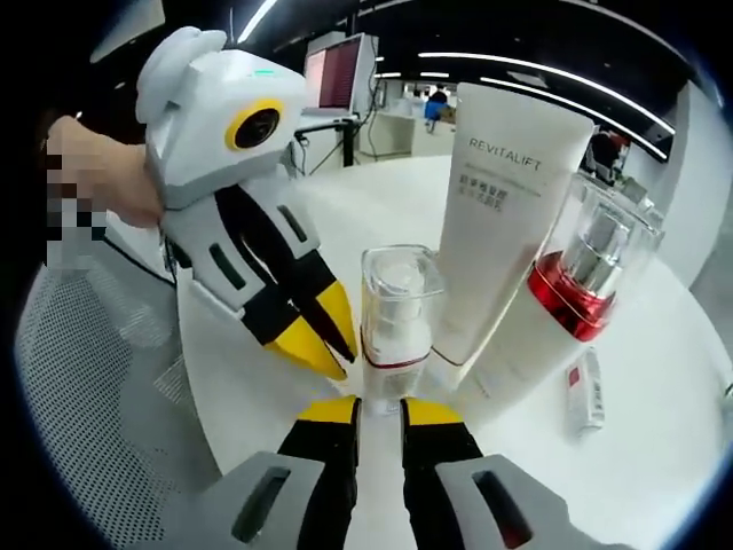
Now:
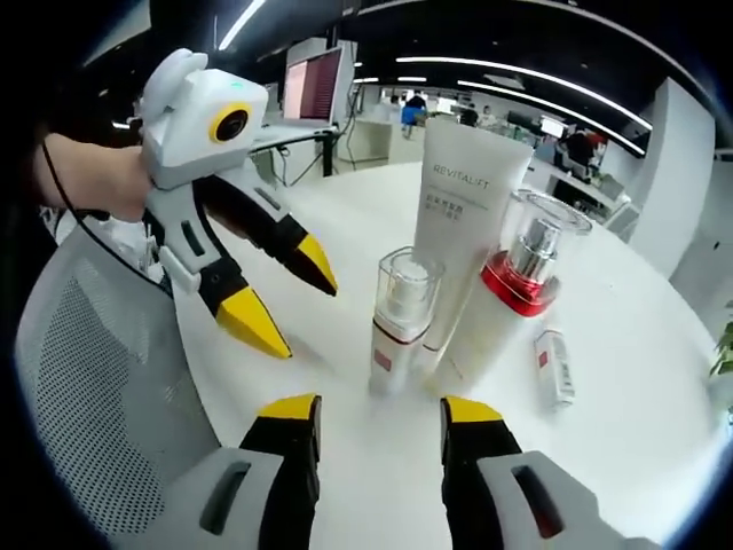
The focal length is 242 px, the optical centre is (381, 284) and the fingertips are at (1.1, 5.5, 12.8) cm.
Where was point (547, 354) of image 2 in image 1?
[579, 371]
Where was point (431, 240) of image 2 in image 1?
[464, 233]
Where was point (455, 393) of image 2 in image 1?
[478, 415]
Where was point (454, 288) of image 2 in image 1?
[491, 293]
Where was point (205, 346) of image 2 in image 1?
[204, 349]
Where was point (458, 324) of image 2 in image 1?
[492, 337]
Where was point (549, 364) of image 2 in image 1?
[580, 383]
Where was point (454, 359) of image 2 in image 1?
[479, 376]
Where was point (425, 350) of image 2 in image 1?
[446, 364]
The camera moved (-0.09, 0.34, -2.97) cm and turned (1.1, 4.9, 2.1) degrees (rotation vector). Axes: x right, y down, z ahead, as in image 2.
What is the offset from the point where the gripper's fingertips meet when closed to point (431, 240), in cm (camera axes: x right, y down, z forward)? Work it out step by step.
In image 1: (464, 233)
Lens distortion: small
Corrected for the turn = (464, 233) rotated by (-1.1, -4.9, -2.1) degrees = (439, 236)
Disparity in x = 439 - 431 = 8 px, too small to triangulate
Depth by eye ≈ 13.9 cm
Right of the camera ≈ 3.0 cm
Down from the camera ≈ -2.7 cm
From the fingertips = (right, down, depth) - fingertips = (3.0, -2.7, 13.9) - (1.1, 5.5, 12.8) = (1.9, -8.2, 1.1) cm
Between the fingers? no
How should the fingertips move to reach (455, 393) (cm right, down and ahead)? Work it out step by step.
In image 1: (478, 415)
Lens distortion: too large to triangulate
Depth by eye ≈ 16.1 cm
Right of the camera ≈ 5.5 cm
Down from the camera ≈ 8.1 cm
From the fingertips = (right, down, depth) - fingertips = (5.5, 8.1, 16.1) - (1.1, 5.5, 12.8) = (4.4, 2.6, 3.3) cm
Between the fingers? no
